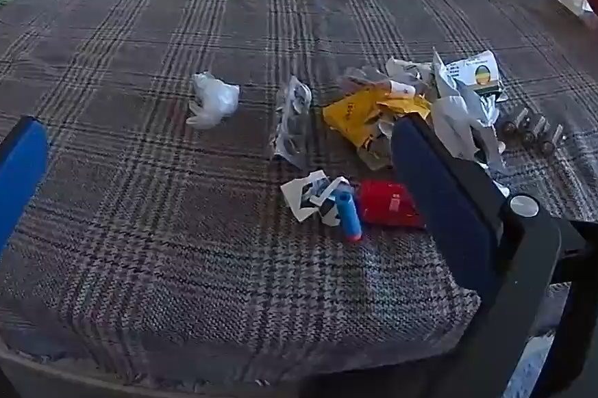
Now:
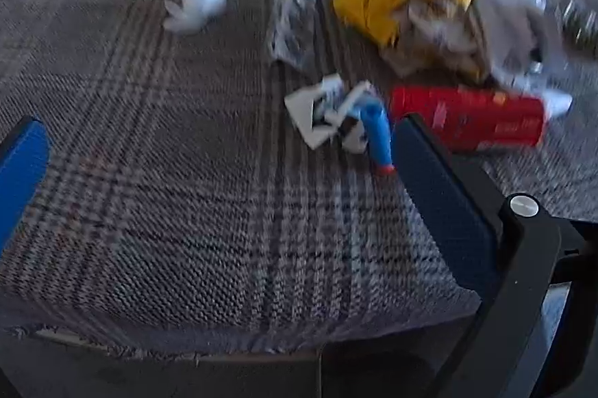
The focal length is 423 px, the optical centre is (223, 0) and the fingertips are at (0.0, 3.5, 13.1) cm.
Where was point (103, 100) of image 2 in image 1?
[138, 177]
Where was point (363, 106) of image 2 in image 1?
[338, 193]
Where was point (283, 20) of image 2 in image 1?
[283, 124]
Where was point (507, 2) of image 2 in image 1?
[457, 118]
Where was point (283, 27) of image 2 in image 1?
[282, 129]
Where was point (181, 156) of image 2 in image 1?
[201, 223]
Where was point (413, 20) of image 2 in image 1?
[382, 130]
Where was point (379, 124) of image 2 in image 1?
[348, 206]
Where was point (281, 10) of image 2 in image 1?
[282, 116]
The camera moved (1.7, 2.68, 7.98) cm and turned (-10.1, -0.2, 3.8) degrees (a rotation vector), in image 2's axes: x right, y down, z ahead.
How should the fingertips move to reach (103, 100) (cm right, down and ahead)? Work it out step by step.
Match in image 1: (138, 177)
Lens distortion: noticeable, but triangulation still works here
Corrected for the turn = (138, 177) rotated by (10.1, 0.2, -3.8) degrees = (153, 99)
Disparity in x = 153 − 103 = 50 px
Pixels from centre = 153 − 223 = -70 px
Depth = (focal length × move right − pixels from centre × move ahead) ÷ disparity = (423 × 1.7 − (-70) × 7.98) ÷ 50 = (719.1 − (-558.6)) ÷ 50 = 1277.7 ÷ 50 = 25.6 cm
Right of the camera ≈ -7.6 cm
Down from the camera ≈ 6.4 cm
From the fingertips = (right, down, depth) − fingertips = (-7.6, 6.4, 25.6) − (0.0, 3.5, 13.1) = (-7.6, 2.9, 12.5) cm
Would the fingertips close on that exact spot? no
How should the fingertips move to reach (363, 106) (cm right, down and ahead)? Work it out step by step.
Match in image 1: (338, 193)
Lens distortion: too large to triangulate
Depth ≈ 20.2 cm
Right of the camera ≈ 7.1 cm
Down from the camera ≈ 5.4 cm
From the fingertips = (right, down, depth) − fingertips = (7.1, 5.4, 20.2) − (0.0, 3.5, 13.1) = (7.1, 1.9, 7.1) cm
Would the fingertips close on that exact spot? no
